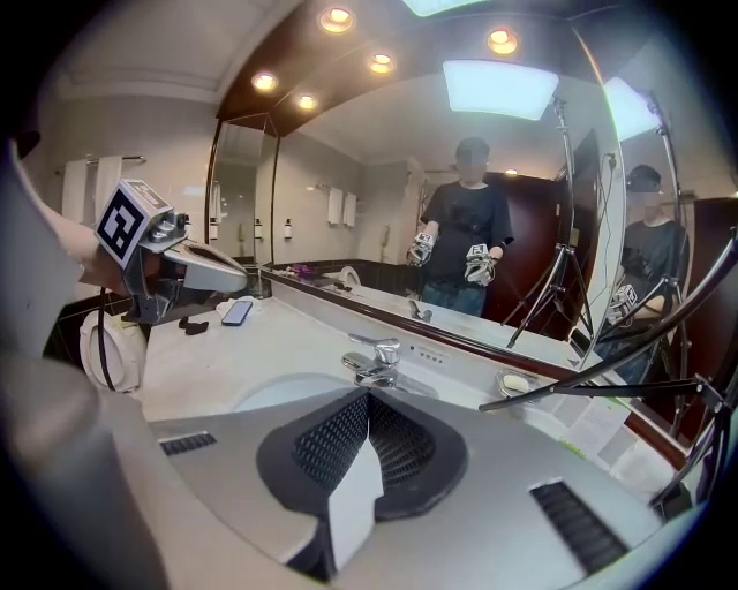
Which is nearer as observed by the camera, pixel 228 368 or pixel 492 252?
pixel 228 368

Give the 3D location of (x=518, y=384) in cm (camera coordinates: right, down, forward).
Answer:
(29.8, 17.5, 26.7)

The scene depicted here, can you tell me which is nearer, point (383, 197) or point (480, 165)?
point (480, 165)

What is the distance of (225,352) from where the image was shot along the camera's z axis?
1.343ft

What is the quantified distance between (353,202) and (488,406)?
203.5 centimetres

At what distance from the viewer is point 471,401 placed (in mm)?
339

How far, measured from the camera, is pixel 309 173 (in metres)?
1.36

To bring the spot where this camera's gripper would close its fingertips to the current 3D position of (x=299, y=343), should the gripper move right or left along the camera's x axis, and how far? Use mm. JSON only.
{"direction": "left", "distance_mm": 219}

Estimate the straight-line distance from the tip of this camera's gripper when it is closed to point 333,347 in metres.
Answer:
0.44

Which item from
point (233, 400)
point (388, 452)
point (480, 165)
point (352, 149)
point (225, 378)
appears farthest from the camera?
point (352, 149)

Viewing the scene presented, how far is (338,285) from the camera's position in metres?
1.22

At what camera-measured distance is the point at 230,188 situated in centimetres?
122.3

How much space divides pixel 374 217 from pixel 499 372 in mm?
2010

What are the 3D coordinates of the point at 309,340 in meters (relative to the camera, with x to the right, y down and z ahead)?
(-0.199, 0.139, 0.541)

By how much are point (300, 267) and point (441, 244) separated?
120.3 cm

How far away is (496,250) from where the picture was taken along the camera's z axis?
2.568 feet

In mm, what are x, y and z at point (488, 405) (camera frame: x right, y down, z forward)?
(248, 227, 292)

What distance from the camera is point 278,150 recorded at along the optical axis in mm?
1071

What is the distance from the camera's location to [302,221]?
4.828 feet

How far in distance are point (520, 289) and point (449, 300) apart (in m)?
0.84

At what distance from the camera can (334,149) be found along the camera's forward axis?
1466 millimetres

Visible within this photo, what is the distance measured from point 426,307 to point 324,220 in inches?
52.85

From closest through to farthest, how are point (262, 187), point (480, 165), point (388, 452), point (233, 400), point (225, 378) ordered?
1. point (388, 452)
2. point (233, 400)
3. point (225, 378)
4. point (480, 165)
5. point (262, 187)

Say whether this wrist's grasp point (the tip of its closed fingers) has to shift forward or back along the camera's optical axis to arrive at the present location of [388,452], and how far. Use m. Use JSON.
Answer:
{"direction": "back", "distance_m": 0.026}

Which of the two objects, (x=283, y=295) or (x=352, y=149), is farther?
(x=352, y=149)

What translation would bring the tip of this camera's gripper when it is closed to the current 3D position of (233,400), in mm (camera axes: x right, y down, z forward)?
(-280, 162, 170)

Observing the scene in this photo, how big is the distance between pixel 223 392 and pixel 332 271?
5.580ft
